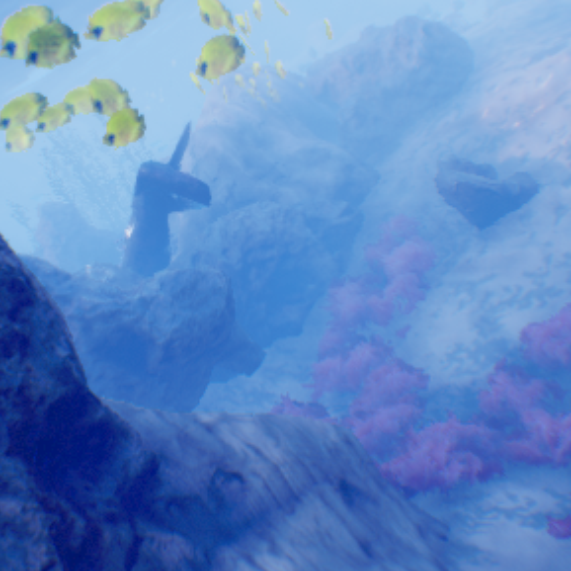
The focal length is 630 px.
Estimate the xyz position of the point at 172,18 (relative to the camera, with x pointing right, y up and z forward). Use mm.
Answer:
(-10053, 23989, 52985)

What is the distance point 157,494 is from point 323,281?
12.0 meters

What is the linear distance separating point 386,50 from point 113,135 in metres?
17.5

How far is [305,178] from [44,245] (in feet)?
44.4

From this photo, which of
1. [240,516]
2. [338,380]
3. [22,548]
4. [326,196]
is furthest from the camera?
[326,196]

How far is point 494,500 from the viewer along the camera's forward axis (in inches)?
383

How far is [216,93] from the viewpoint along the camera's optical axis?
2530cm

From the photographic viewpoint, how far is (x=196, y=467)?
731cm

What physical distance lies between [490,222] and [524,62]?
600 centimetres

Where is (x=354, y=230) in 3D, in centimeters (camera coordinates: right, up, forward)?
(196, 177, 1939)

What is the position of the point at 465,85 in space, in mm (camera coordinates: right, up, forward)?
(5478, 6293, 19911)

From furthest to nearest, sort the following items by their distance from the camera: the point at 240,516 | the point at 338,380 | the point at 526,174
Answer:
the point at 526,174 > the point at 338,380 > the point at 240,516

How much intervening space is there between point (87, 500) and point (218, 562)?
1625 mm

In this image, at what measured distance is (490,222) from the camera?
15723 millimetres

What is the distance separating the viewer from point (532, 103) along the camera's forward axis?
660 inches

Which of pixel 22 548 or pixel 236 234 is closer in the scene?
pixel 22 548

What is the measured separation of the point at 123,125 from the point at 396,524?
224 inches

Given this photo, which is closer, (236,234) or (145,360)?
(145,360)

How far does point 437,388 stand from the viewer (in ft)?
43.2

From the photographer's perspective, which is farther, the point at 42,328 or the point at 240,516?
the point at 240,516

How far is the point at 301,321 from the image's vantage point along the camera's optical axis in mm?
17955

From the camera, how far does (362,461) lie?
8.66 metres

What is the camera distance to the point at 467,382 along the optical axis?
1293 centimetres
